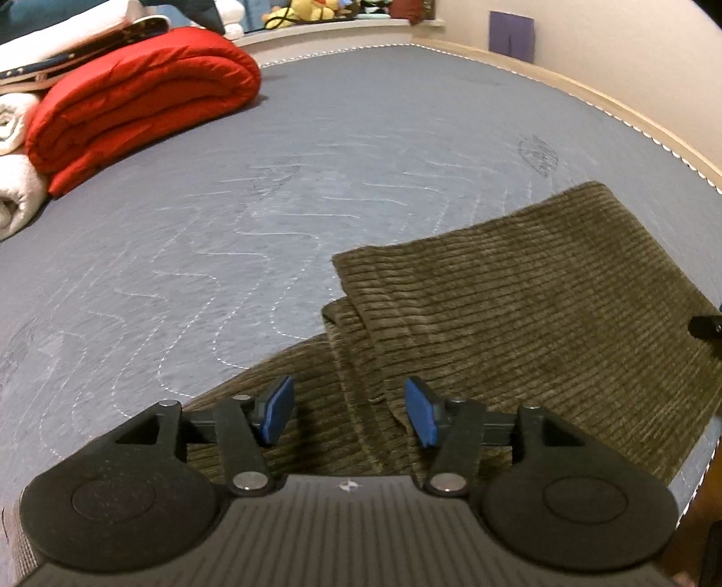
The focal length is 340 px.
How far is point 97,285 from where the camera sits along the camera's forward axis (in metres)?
0.322

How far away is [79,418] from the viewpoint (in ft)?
0.699

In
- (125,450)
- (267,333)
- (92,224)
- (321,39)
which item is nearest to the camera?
(125,450)

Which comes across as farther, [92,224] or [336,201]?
[92,224]

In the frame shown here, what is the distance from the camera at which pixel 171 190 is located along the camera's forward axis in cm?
44.3

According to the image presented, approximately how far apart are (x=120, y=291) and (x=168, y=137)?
1.735 ft

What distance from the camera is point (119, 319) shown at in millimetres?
283

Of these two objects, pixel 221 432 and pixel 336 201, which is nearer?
pixel 221 432

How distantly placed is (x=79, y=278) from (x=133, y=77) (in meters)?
0.459

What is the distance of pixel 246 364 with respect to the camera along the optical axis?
23.7cm

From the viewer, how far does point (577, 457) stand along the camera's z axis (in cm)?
6.0

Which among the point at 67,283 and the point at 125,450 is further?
the point at 67,283

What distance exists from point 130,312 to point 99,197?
1.294ft

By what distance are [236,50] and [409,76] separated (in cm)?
45.3

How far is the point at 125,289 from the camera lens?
0.310 meters

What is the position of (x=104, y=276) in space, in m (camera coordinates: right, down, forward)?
(-0.290, -0.035, 0.332)

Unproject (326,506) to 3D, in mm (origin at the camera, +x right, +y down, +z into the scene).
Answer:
(-4, 38, 56)

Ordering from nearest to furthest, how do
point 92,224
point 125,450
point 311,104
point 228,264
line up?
point 125,450 < point 228,264 < point 92,224 < point 311,104

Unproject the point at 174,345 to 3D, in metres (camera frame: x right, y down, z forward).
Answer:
(-0.141, 0.034, 0.254)

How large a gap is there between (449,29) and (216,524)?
177.4 centimetres

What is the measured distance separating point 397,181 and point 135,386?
0.344 meters

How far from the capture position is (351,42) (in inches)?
42.27

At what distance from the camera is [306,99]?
2.153 feet
